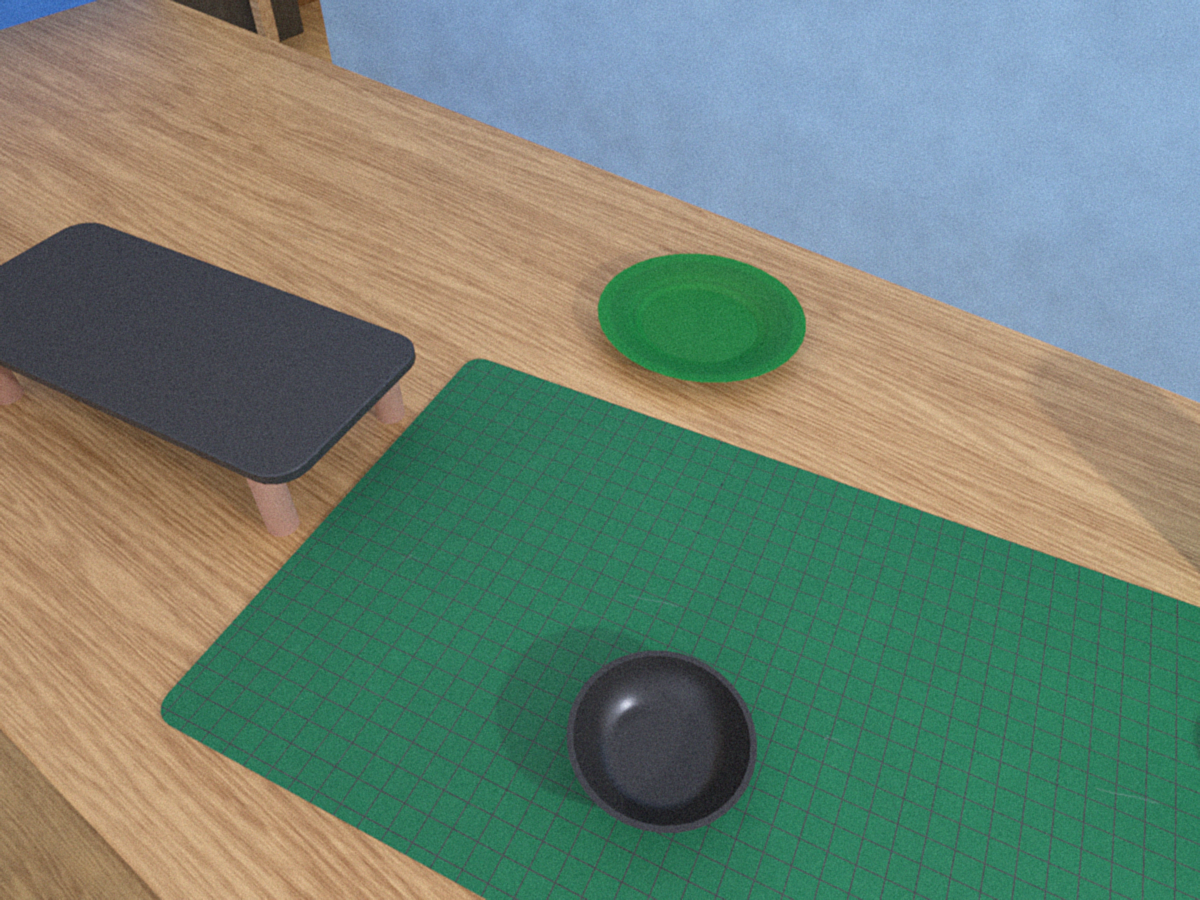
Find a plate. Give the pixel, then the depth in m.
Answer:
[701,318], 0.639 m

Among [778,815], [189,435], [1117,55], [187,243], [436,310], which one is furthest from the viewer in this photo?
[1117,55]

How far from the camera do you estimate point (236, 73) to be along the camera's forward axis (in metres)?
0.912

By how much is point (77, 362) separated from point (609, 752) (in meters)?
0.377

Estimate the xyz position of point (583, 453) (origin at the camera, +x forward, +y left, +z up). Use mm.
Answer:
(544, 10, -2)

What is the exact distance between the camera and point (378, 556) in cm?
48.5

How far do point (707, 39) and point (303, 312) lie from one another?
651mm

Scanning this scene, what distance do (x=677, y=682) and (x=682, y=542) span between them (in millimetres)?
98

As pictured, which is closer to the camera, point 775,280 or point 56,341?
point 56,341

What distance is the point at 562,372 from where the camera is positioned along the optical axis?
1.965 ft

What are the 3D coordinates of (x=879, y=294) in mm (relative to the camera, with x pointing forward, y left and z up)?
(672, -220, 122)

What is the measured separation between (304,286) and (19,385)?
0.200 meters

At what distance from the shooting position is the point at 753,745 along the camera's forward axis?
38.7cm

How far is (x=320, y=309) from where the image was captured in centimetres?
53.9

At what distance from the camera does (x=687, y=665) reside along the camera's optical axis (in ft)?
1.366

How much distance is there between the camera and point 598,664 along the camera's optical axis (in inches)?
17.41

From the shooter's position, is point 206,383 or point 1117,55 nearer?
point 206,383

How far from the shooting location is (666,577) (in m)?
0.480
